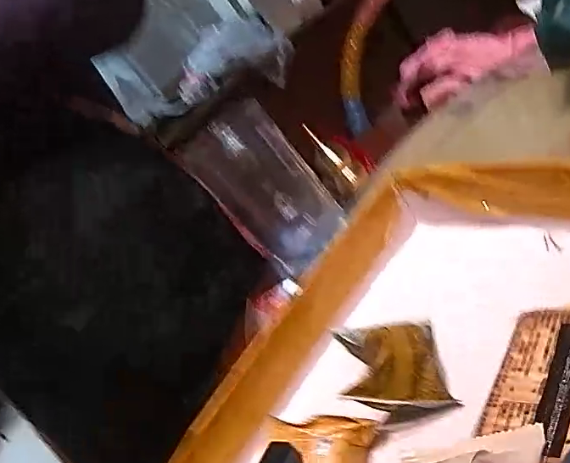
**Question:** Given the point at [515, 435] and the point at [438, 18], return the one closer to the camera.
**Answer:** point at [515, 435]

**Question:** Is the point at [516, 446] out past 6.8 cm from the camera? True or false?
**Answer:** true

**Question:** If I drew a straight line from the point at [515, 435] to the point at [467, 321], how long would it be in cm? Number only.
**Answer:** 9.2

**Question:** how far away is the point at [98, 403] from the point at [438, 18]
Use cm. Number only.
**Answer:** 124.9

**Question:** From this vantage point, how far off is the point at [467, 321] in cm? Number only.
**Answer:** 24.8

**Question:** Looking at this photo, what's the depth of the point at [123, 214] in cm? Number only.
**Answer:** 58.4

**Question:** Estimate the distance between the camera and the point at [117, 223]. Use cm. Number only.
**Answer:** 57.6

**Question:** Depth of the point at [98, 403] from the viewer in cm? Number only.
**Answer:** 52.5

